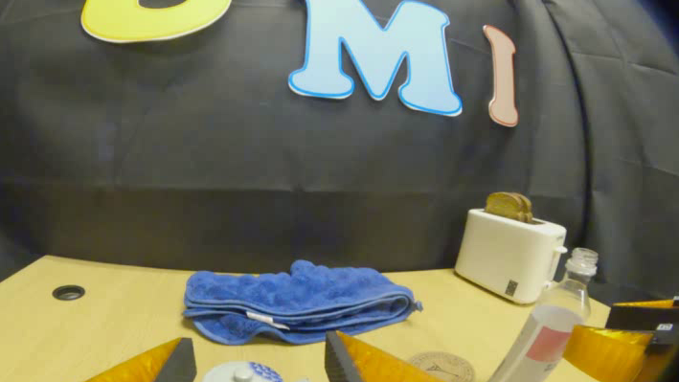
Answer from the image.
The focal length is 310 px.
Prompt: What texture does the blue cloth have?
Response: Soft and fluffy

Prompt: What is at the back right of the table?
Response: A white toaster

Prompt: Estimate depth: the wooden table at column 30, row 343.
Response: 0.172 m

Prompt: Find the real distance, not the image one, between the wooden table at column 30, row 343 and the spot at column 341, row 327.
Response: 0.420 m

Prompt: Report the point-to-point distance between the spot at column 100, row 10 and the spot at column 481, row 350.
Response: 0.908 m

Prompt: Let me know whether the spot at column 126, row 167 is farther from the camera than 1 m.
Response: No

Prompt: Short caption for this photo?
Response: Household items on a light wood table

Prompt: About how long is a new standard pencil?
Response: About 19 cm (7.5 inches)

